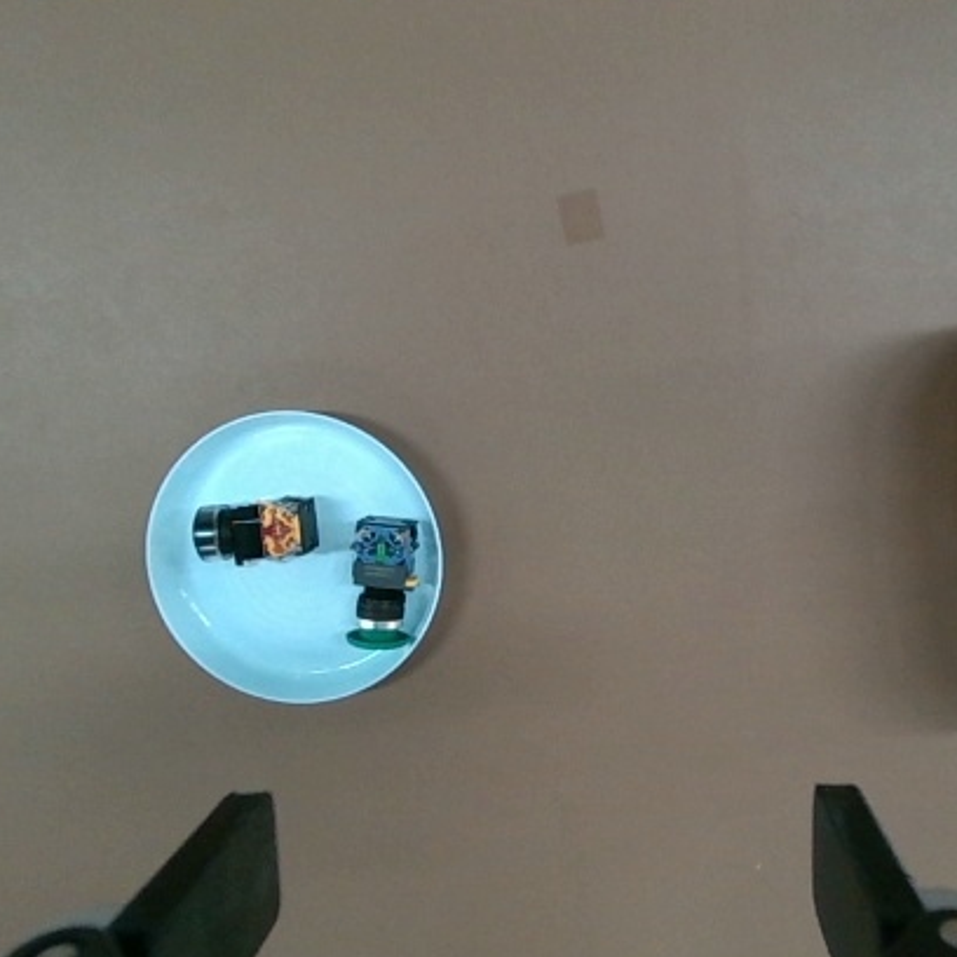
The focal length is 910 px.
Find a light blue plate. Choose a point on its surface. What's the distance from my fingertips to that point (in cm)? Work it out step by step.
Where the fingertips would meet: pixel (550, 806), depth ~ 16.4 cm
Light blue plate: pixel (263, 627), depth ~ 58.6 cm
Ahead = object depth - fingertip depth = 58.6 - 16.4 = 42.2 cm
Right of the fingertips ~ -21.2 cm
Down from the fingertips ~ 4.4 cm
Distance = sqrt(ahead**2 + right**2 + down**2) = sqrt(42.2**2 + (-21.2)**2 + 4.4**2) = 47.4 cm
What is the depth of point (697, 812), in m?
0.592
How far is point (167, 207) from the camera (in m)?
0.556
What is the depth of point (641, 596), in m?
0.576
